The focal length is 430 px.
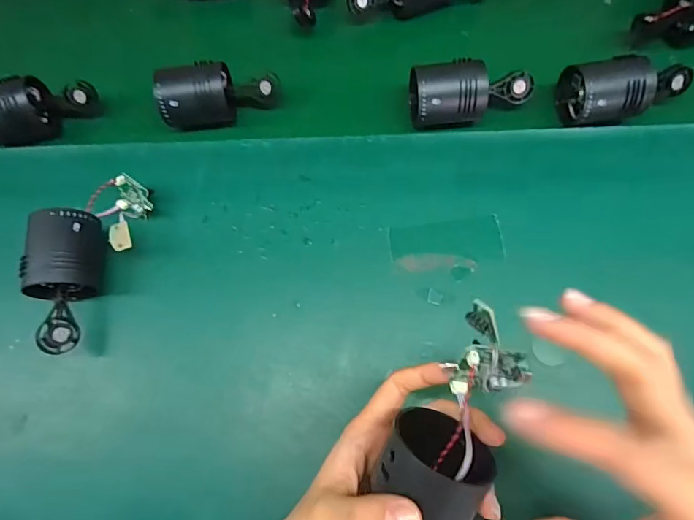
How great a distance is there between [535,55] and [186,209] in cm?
95.2

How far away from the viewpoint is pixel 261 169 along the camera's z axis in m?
0.428

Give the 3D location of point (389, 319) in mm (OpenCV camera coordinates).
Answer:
(36, 51, 369)

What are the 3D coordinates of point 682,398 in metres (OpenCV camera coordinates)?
(0.144, 0.059, 0.186)

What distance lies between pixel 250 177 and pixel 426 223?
177mm

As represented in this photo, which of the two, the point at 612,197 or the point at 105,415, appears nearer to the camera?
the point at 105,415

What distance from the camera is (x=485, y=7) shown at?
99.2 centimetres

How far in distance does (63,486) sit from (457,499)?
0.996 feet

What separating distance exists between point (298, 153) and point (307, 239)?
93 mm

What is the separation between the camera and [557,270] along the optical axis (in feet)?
1.253

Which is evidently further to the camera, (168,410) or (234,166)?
(234,166)

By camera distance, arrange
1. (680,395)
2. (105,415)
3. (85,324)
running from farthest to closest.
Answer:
(85,324)
(105,415)
(680,395)

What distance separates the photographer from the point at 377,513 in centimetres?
19.7

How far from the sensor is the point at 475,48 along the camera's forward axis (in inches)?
41.41

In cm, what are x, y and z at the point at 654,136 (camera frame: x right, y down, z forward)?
(29.5, -11.8, 41.6)

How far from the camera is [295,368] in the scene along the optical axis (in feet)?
1.195

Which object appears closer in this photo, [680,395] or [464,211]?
[680,395]

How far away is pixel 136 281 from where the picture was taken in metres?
0.396

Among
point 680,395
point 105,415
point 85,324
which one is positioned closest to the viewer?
point 680,395

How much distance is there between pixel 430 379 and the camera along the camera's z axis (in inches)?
9.99

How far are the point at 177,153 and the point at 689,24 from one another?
544mm

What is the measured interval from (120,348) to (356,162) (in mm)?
276

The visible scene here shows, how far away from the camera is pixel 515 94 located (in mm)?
422
